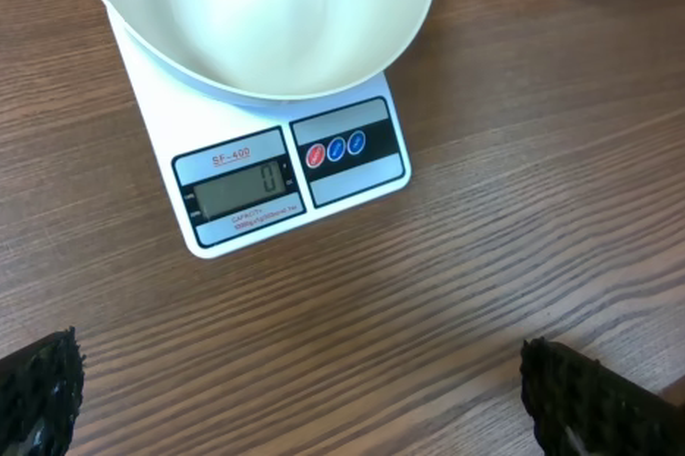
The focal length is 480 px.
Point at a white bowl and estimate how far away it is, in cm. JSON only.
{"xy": [277, 10], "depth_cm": 27.9}
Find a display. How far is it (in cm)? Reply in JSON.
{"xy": [239, 189], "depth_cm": 28.1}
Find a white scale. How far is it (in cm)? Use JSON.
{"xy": [269, 167], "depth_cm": 28.7}
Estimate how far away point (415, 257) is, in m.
0.328
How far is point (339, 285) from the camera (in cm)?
31.0
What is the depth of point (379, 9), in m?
0.266
